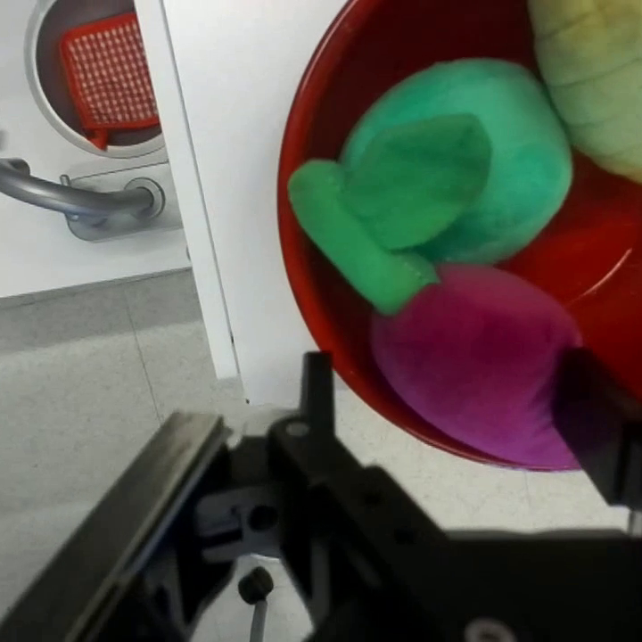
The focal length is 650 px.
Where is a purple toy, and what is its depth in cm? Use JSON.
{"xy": [479, 353], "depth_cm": 16.3}
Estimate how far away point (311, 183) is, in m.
0.165
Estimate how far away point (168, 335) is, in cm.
110.2
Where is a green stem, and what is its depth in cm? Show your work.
Location: (360, 237)
Edges: (294, 173), (411, 297)
Apparent size = √((411 − 294)² + (297 − 173)²) = 170 px
True size ≈ 4.4 cm
Distance = focal length × true size / apparent size = 650 × 4.4 / 170 = 16.8 cm
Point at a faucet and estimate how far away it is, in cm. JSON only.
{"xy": [68, 197], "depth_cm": 46.0}
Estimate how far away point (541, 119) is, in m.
0.177
